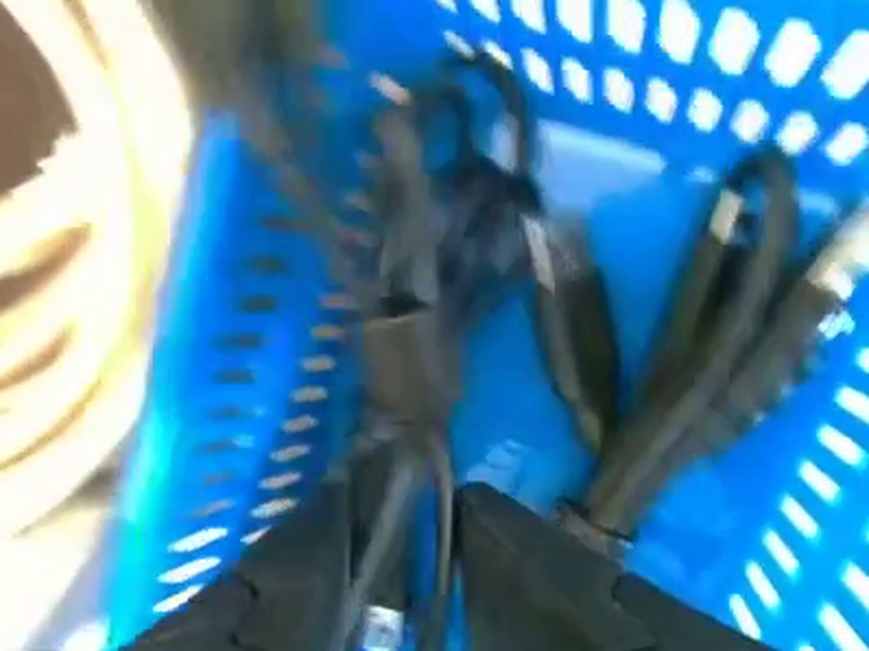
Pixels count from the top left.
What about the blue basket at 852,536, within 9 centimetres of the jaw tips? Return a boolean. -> True
